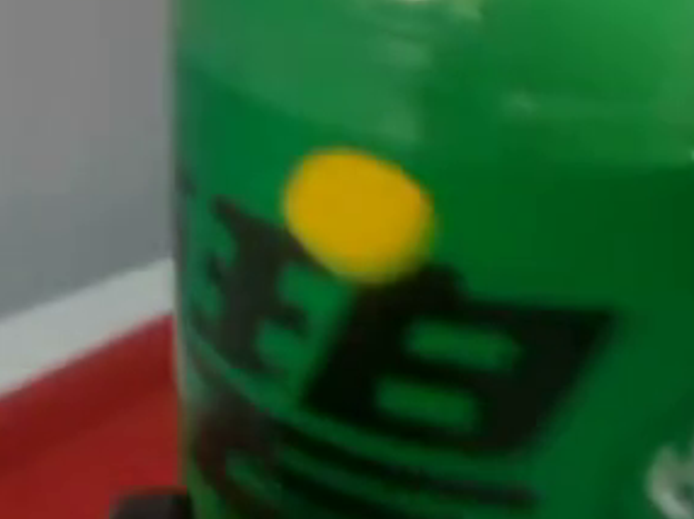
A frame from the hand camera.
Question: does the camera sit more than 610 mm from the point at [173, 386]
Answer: No.

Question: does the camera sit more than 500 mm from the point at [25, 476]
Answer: No.

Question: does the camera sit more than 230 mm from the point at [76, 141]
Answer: Yes.

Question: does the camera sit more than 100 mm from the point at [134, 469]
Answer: Yes.

